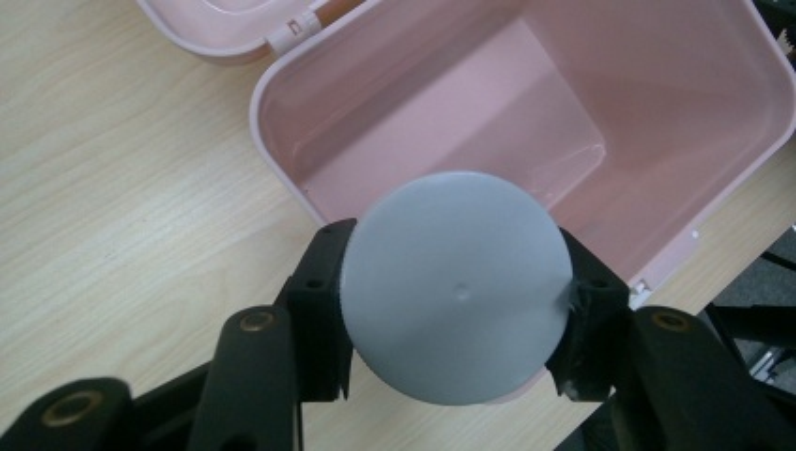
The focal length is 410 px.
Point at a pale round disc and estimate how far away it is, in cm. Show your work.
Location: (457, 275)
Edges: (456, 173), (456, 404)
Size in the image = 404 - 173 = 231 px
Physical size ~ 4.4 cm
Depth = focal length * physical size / size in the image = 410 * 4.4 / 231 = 7.8 cm
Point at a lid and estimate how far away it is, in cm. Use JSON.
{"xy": [228, 31], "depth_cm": 15.8}
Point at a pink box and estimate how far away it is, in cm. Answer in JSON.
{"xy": [614, 102], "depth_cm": 28.2}
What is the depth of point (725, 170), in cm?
19.7
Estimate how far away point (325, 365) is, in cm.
7.8
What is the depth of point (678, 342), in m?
0.06
